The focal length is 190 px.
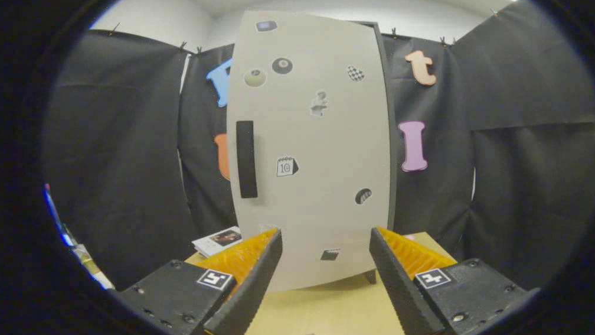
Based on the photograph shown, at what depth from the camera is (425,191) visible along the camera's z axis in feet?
2.974

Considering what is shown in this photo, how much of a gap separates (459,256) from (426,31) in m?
1.820

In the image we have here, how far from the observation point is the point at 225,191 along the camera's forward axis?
3.487 ft

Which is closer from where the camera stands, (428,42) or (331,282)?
(331,282)

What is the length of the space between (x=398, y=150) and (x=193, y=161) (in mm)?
1166

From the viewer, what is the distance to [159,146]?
91.4cm

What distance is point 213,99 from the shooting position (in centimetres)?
104.3

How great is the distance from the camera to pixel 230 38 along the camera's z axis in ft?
3.543

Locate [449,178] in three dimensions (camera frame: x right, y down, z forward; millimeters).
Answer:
(862, 84, 859)

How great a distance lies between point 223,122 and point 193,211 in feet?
2.229

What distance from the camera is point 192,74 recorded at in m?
1.024

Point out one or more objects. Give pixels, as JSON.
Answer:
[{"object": "black vertical handle", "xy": [246, 159]}, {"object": "wooden table", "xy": [321, 319]}, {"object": "tall pale grey shoe cabinet", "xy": [315, 141]}]

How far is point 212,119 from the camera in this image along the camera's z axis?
41.44 inches

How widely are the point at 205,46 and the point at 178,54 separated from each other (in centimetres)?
29.6

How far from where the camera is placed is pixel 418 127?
2.857ft

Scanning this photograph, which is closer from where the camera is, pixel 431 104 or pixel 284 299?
pixel 284 299

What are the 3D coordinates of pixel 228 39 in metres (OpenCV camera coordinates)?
(-0.565, -1.077, 1.080)

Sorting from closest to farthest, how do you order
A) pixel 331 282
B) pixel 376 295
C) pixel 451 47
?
1. pixel 376 295
2. pixel 331 282
3. pixel 451 47
